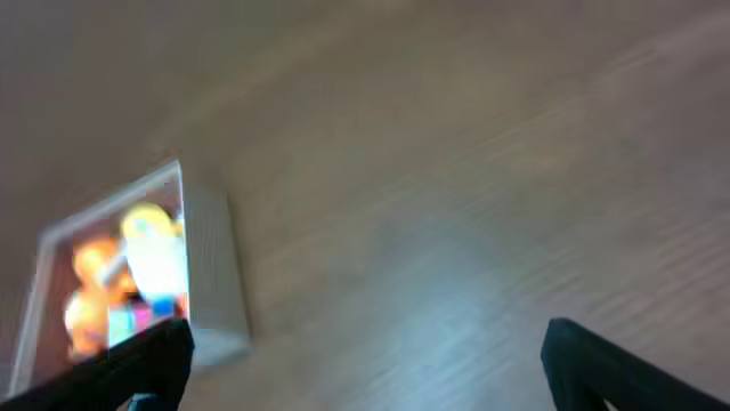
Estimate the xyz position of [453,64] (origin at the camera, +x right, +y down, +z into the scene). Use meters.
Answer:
(0.117, -0.177, 0.469)

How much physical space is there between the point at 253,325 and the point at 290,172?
0.190 m

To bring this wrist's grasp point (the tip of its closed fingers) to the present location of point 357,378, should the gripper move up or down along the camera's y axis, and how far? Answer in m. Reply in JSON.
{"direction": "down", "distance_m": 0.120}

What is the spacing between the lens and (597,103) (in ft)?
1.237

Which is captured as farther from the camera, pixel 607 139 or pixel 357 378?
pixel 607 139

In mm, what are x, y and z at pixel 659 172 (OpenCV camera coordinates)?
(265, -28, 325)

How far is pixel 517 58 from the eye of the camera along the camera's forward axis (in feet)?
1.442

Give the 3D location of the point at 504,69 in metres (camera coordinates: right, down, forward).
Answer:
(0.170, -0.161, 0.439)

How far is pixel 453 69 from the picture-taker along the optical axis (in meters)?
0.466

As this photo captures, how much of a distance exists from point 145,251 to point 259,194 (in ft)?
0.475

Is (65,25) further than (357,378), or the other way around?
(65,25)

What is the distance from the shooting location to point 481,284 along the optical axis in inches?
13.02

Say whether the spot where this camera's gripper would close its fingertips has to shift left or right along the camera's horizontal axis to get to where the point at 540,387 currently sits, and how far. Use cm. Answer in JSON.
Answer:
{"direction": "right", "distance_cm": 13.7}

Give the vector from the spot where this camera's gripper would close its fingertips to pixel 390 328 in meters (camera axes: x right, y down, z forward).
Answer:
(0.027, 0.079, 0.245)

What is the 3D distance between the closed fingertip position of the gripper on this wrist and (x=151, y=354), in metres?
0.048

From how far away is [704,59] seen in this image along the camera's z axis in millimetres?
361

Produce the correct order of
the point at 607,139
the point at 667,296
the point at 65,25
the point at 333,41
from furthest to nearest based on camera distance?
the point at 65,25, the point at 333,41, the point at 607,139, the point at 667,296

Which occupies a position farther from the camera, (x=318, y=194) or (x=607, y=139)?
(x=318, y=194)

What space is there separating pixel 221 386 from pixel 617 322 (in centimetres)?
36.0

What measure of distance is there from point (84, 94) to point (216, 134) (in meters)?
0.436

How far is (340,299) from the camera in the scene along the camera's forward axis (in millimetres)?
369

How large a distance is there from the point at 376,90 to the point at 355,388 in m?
0.357

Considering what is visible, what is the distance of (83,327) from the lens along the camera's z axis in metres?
0.378

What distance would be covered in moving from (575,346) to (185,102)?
692mm

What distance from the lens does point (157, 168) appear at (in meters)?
0.576

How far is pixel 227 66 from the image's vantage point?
64.7 centimetres

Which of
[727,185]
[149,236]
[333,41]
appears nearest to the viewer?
[727,185]
